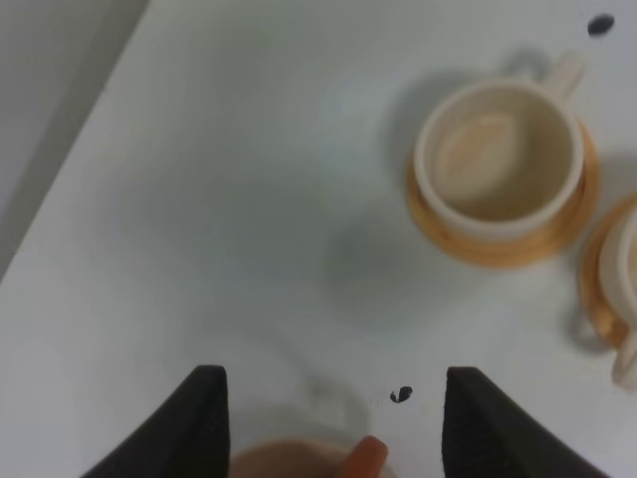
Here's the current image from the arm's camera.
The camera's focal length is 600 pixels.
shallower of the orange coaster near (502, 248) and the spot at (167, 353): the orange coaster near (502, 248)
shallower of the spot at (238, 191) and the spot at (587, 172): the spot at (587, 172)
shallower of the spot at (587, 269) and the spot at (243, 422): the spot at (587, 269)
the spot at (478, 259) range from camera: 25.0 cm
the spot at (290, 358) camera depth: 27.2 cm
